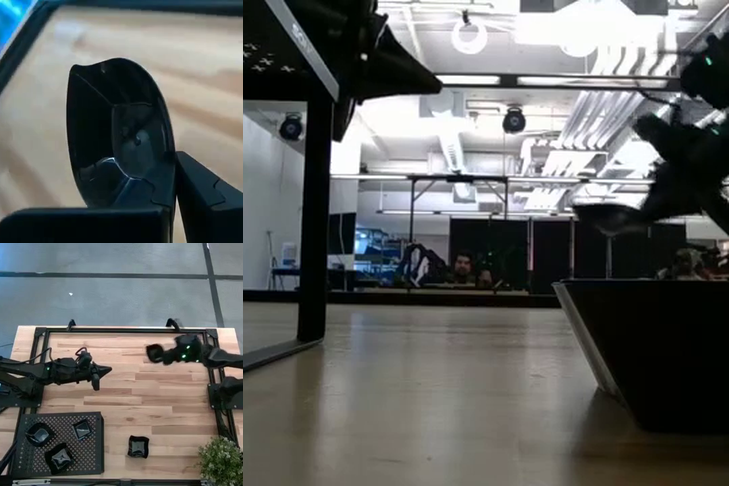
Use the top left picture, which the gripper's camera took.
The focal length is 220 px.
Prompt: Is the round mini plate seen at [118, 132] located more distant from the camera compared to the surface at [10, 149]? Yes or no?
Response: No

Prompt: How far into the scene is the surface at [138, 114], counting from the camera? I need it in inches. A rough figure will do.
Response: 5 in

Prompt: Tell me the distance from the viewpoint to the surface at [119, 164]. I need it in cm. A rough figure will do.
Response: 14 cm

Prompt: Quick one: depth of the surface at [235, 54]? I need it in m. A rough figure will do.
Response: 0.23 m

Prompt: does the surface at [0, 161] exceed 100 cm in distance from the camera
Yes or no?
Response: No

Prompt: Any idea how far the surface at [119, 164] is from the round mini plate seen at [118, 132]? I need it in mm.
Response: 21 mm

